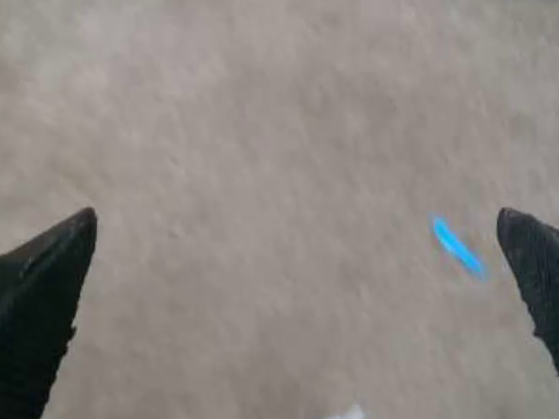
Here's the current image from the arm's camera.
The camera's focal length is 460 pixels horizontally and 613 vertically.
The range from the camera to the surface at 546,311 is 10.2 cm.
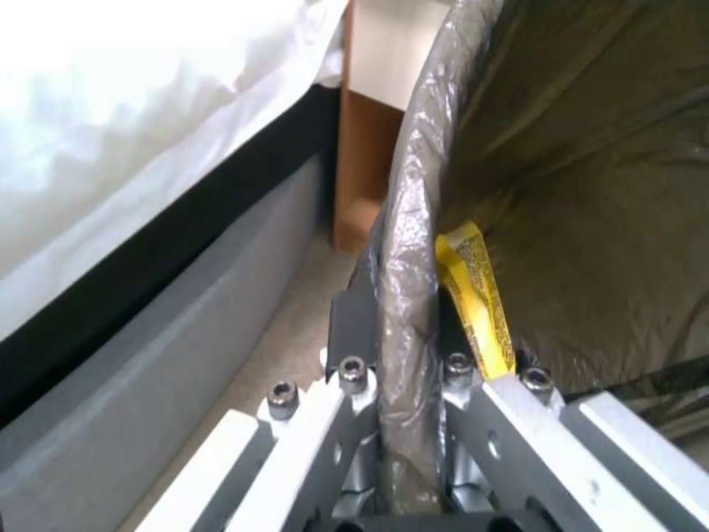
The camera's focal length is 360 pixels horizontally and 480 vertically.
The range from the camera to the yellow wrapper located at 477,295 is 21.4 cm.
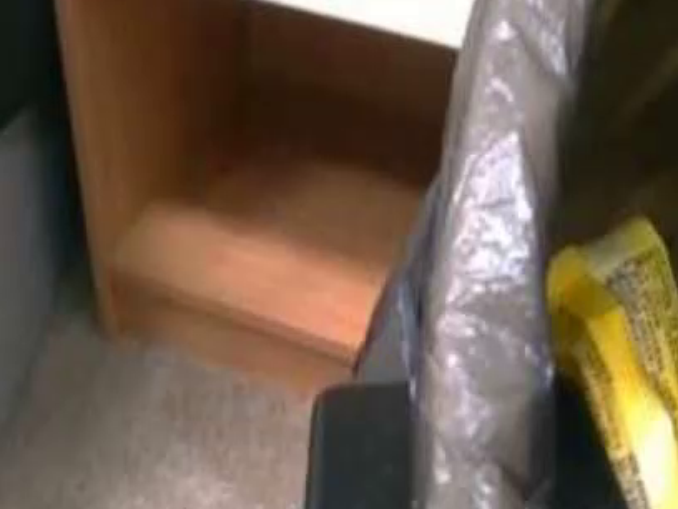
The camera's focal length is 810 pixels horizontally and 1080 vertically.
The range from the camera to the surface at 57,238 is 75.5 cm.
